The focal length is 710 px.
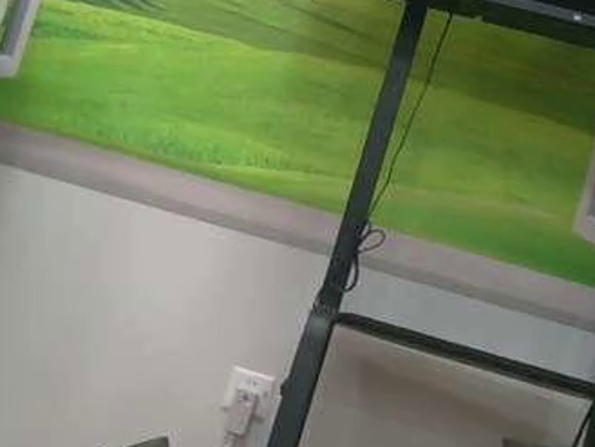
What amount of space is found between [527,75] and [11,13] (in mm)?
1049

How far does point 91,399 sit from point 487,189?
2.897 ft

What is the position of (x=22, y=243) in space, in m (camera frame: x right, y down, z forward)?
(-0.556, 0.041, 1.434)

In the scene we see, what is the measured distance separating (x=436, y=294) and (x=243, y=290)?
37.8 cm

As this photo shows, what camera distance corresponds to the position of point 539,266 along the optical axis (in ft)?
4.48

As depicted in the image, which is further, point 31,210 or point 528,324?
point 31,210

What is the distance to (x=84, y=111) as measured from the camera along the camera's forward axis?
146.7cm

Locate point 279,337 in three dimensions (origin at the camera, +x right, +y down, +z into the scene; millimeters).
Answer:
(-36, 223, 1372)

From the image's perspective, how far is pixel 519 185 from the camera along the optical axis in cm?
139.1

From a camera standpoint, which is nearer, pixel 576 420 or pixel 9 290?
pixel 576 420

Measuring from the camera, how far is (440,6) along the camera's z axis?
50.07 inches

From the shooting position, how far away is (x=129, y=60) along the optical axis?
1477 millimetres

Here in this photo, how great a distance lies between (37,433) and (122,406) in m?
0.18

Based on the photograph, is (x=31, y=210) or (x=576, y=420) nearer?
(x=576, y=420)

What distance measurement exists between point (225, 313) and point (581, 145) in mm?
772

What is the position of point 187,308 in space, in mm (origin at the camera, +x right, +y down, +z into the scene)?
(-218, 169, 1393)

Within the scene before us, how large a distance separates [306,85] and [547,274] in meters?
0.60

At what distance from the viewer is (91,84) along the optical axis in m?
1.47

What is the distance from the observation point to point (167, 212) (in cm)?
142.4

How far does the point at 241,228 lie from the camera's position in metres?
1.41

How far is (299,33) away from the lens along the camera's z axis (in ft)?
4.81
